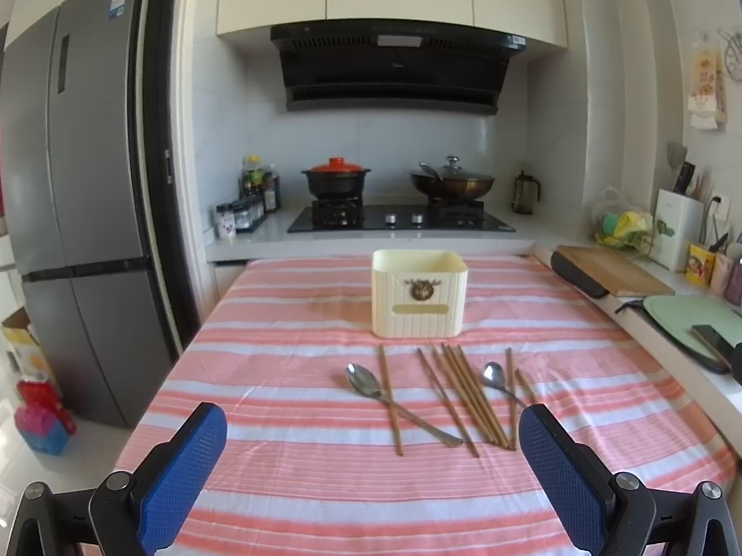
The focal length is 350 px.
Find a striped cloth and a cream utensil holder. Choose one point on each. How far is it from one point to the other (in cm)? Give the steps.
Striped cloth: at (313, 530), depth ≈ 28.9 cm
Cream utensil holder: at (416, 286), depth ≈ 57.1 cm
Gap across the image ≈ 28.6 cm
Depth gap = 57.1 − 28.9 = 28.2 cm
Distance = √(gap across the image² + depth gap²) = √(28.6² + 28.2²) = 40.2 cm
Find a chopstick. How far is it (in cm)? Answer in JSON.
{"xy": [423, 357], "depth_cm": 55.7}
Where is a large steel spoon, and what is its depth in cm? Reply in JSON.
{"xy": [360, 377], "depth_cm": 49.8}
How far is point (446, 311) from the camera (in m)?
0.592
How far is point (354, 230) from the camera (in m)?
1.085
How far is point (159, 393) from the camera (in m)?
0.465
